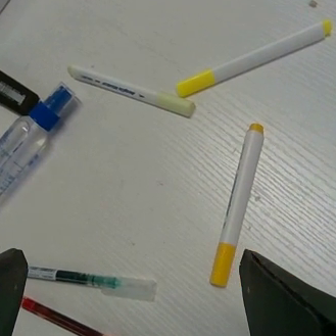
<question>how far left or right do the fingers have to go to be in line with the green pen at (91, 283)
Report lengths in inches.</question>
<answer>left: 1.6 in</answer>
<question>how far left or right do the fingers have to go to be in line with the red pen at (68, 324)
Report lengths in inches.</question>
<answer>left: 2.3 in</answer>
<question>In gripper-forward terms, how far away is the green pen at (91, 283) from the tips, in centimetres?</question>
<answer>around 7.8 cm</answer>
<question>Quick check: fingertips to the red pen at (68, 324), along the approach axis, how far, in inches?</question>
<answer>around 2.1 in</answer>
